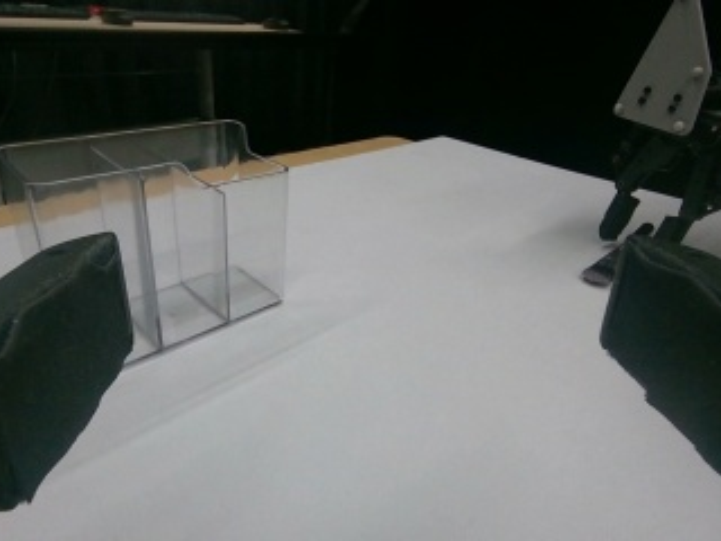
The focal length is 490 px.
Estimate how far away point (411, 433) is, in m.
0.220
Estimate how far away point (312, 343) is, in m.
0.275
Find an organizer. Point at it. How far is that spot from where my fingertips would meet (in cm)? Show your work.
Where the fingertips would meet: pixel (355, 249), depth ≈ 10.8 cm
Organizer: pixel (170, 185), depth ≈ 21.9 cm
Forward = object depth − fingertip depth = 21.9 − 10.8 = 11.1 cm
Right of the fingertips ≈ -7.8 cm
Down from the fingertips ≈ -3.3 cm
Distance = √(forward² + right² + down²) = √(11.1² + (-7.8)² + (-3.3)²) = 14.0 cm
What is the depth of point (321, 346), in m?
0.274
